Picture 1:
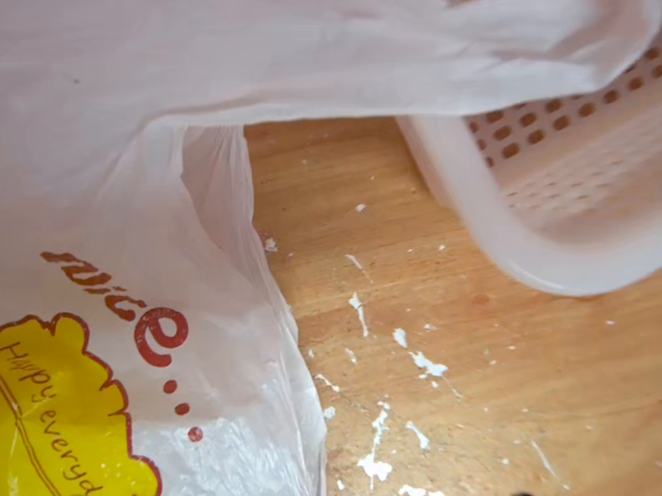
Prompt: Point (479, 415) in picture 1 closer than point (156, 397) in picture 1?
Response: No.

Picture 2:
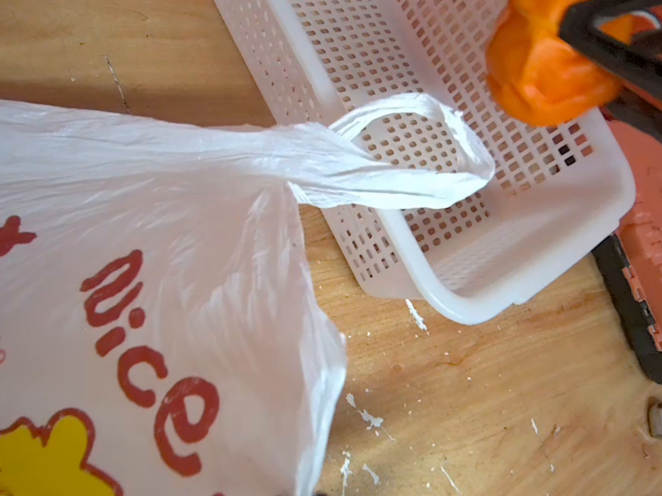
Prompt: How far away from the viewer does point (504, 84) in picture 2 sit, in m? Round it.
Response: 0.25

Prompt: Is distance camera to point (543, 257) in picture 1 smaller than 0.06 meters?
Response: No.

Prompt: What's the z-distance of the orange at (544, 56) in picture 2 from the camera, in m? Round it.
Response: 0.24

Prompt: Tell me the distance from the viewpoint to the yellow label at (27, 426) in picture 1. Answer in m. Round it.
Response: 0.16

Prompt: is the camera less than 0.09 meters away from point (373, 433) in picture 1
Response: No.

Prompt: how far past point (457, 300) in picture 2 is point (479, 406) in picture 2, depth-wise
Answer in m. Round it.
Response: 0.11

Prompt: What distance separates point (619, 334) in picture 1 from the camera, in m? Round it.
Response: 0.24

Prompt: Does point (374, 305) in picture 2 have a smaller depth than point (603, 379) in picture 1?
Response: No.

